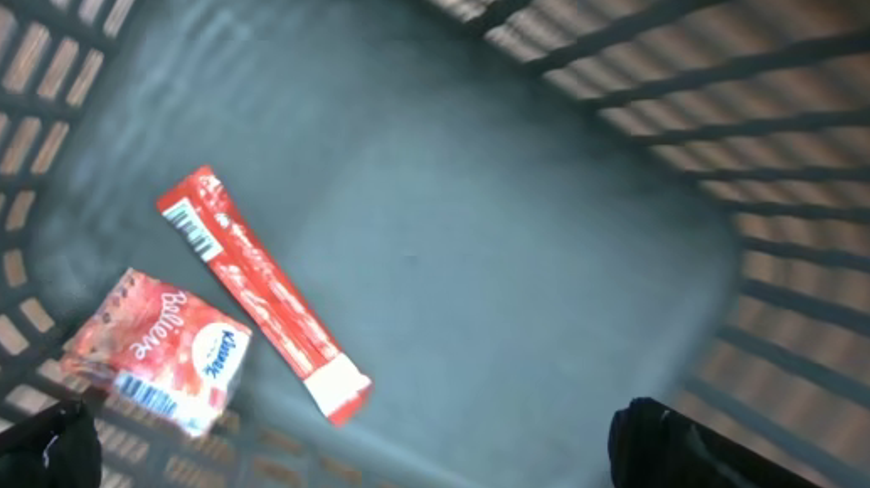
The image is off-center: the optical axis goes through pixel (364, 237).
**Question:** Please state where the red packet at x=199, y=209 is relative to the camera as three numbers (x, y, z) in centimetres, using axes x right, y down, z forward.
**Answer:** (-8.4, -1.4, 27.9)

